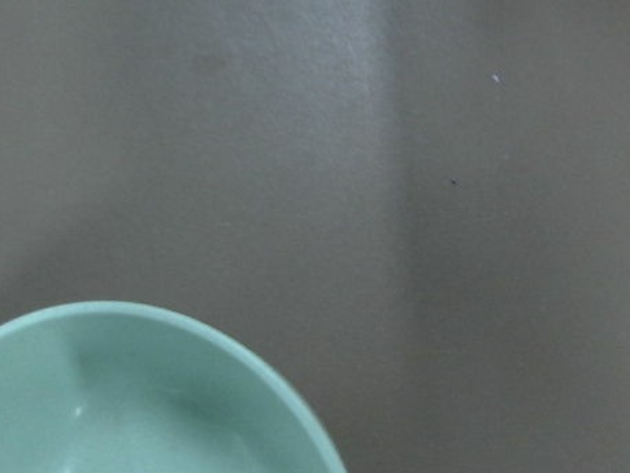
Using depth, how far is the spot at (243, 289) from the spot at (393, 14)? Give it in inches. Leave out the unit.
4.8
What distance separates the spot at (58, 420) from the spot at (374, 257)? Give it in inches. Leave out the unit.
4.8
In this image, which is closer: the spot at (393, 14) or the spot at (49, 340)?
spot at (49, 340)
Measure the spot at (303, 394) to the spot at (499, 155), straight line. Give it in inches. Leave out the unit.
4.5
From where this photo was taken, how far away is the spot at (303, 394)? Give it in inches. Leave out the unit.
8.9
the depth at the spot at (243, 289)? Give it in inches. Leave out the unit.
9.1
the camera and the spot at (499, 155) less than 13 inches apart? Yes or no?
Yes.
